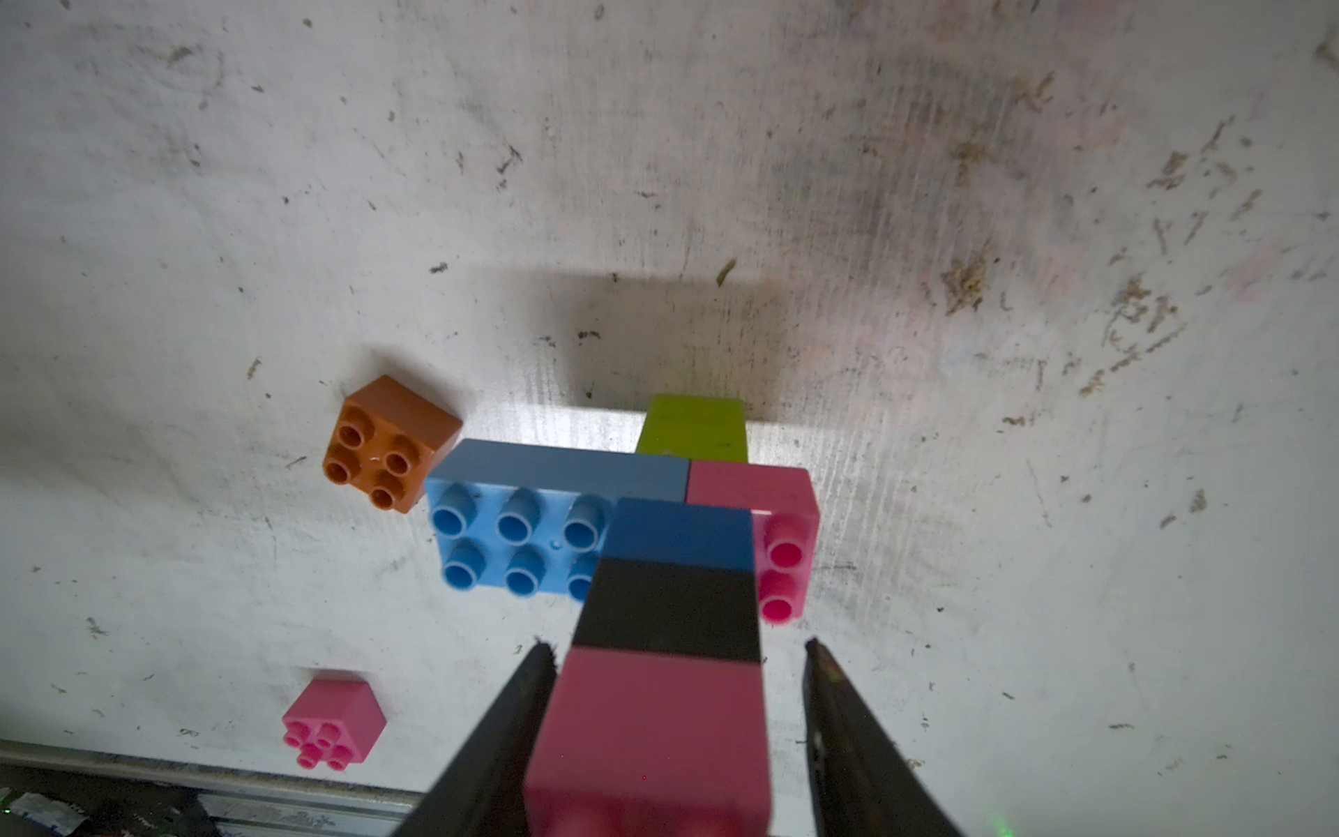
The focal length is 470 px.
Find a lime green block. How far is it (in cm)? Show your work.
Pixel: (694, 428)
Opposite edges: (644, 424), (745, 431)
Apparent size = √((745 - 644)² + (431 - 424)²) = 101 px
Actual size ≈ 3.2 cm
Depth = focal length · actual size / apparent size = 470 · 3.2 / 101 = 14.9 cm
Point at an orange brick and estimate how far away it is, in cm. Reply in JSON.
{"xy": [392, 440], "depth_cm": 15.5}
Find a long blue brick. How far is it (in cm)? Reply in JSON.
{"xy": [518, 501], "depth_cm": 11.4}
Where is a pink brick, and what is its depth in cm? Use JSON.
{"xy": [332, 719], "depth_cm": 21.7}
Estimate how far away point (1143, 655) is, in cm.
19.6
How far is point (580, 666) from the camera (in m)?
0.073
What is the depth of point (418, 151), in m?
0.137
